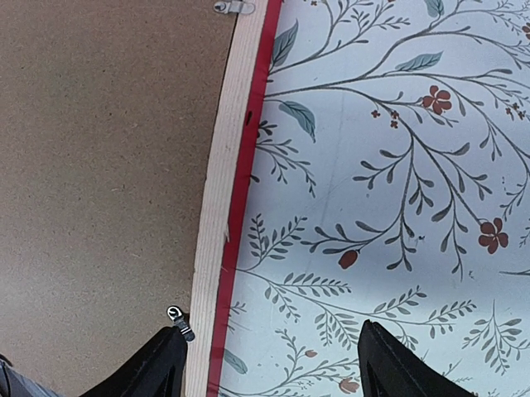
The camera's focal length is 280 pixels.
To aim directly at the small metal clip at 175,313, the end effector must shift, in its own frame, down.
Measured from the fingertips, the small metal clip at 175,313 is 9 centimeters away.
